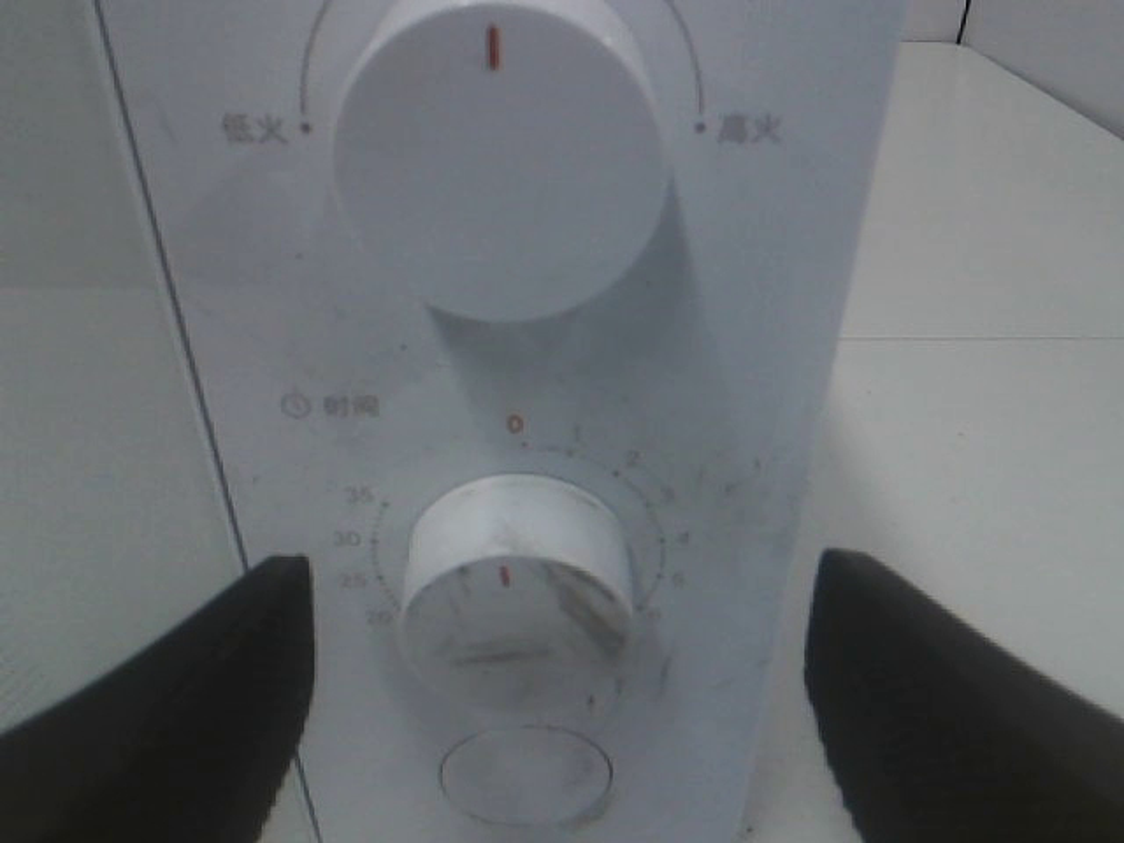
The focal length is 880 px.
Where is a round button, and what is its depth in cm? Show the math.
Pixel: (501, 167)
Edges: (334, 160), (664, 160)
Span in the image = 664 - 334 = 330 px
Actual span: about 3.6 cm
Distance from the camera = focal length * actual span / span in the image = 880 * 3.6 / 330 = 9.6 cm
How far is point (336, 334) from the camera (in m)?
0.12
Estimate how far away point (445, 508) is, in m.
0.14
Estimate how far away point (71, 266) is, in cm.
11.8
